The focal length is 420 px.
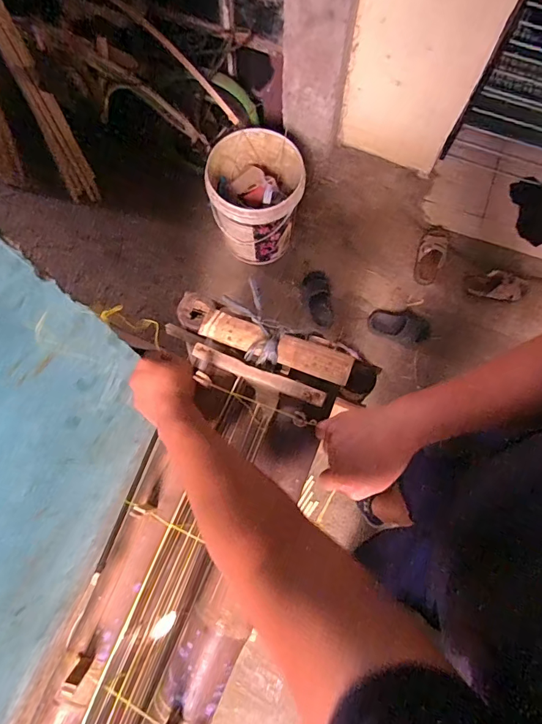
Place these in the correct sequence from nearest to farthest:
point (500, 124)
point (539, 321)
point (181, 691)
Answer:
point (181, 691)
point (539, 321)
point (500, 124)

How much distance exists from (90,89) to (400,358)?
1408 millimetres

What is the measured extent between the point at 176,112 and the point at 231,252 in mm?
499

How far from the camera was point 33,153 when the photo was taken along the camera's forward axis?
1557mm

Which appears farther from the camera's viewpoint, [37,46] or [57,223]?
[57,223]

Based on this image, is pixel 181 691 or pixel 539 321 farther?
pixel 539 321

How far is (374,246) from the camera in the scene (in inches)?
63.88

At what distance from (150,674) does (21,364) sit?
1.546 feet

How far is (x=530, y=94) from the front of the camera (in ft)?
5.152

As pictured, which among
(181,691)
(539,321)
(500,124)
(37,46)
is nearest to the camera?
(181,691)

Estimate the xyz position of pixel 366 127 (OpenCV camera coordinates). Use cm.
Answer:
(36.5, -89.1, 159.6)

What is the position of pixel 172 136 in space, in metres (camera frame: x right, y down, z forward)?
(-0.358, -0.821, 1.527)

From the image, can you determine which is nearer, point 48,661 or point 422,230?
point 48,661

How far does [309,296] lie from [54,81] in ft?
3.607

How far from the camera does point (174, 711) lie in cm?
48.2

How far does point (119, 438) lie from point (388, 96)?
1.422 meters

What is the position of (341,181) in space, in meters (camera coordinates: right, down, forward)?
(0.282, -0.720, 1.674)

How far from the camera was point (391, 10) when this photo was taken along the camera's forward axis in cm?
120.5

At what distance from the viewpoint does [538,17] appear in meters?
1.351

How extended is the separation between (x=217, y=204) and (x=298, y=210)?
0.435 meters

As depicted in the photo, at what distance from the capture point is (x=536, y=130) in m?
1.673

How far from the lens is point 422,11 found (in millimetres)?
1218

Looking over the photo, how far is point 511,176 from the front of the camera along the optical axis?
1.771m
